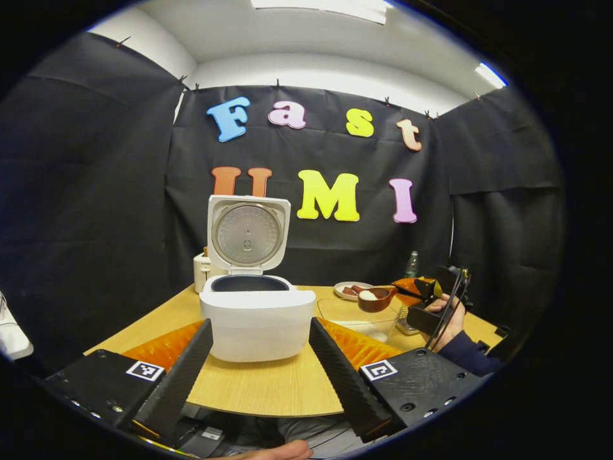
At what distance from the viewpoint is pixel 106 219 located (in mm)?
495

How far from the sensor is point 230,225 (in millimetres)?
499

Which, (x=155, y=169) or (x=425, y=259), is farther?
(x=425, y=259)

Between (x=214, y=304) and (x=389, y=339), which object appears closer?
(x=214, y=304)

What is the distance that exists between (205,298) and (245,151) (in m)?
0.908

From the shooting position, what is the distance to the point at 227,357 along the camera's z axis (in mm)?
294

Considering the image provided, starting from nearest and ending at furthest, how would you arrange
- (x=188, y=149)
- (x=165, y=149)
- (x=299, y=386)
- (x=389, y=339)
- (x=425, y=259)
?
(x=299, y=386), (x=389, y=339), (x=165, y=149), (x=188, y=149), (x=425, y=259)

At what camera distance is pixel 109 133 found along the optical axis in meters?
0.419

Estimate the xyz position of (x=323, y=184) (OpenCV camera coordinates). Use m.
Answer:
(0.091, -0.257, 1.011)

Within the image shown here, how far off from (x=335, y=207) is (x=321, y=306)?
56.3 centimetres

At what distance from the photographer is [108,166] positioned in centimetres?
46.8

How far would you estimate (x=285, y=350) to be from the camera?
1.081 ft

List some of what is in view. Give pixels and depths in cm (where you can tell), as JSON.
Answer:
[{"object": "wooden table", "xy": [269, 390]}, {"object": "white rice cooker", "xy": [257, 320], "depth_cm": 29.8}]

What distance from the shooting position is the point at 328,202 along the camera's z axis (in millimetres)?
1013

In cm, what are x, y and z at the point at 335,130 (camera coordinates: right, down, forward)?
(18.5, -61.8, 100.5)

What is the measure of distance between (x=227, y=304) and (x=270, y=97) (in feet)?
4.033

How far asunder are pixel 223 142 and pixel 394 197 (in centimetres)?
97.8

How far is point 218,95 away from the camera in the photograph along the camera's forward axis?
88.7 cm
